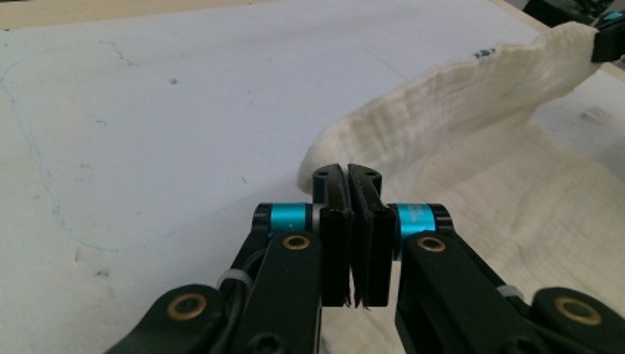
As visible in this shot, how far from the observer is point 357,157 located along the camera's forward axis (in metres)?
0.17

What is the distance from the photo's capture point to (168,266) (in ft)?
0.51

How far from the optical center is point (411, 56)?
33.7 cm

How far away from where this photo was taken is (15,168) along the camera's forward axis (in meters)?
0.17

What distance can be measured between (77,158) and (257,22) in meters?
0.21

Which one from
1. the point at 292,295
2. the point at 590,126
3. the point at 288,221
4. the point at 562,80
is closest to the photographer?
the point at 292,295

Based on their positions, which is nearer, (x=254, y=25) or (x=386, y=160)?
(x=386, y=160)

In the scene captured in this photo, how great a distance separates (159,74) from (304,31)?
151 millimetres

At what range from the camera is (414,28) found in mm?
381

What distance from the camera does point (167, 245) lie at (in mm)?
160

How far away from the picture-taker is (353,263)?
0.296 ft

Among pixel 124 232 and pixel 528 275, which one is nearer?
pixel 124 232

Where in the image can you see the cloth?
[456, 126]

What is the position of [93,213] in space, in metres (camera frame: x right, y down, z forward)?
(-0.112, 0.018, 0.162)

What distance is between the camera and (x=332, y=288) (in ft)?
0.27

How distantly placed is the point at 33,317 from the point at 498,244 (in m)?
0.25

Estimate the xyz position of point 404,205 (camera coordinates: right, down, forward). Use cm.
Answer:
(2.5, 0.8, 8.7)

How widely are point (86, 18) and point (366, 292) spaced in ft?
1.01
